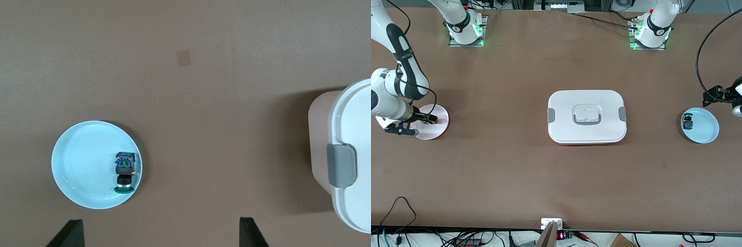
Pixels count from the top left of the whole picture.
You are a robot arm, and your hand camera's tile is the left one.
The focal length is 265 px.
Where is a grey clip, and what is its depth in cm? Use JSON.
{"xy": [342, 165], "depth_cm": 37.6}
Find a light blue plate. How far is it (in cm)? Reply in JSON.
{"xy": [86, 161], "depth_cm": 54.8}
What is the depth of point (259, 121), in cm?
53.0
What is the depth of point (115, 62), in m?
0.519
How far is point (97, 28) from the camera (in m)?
0.511
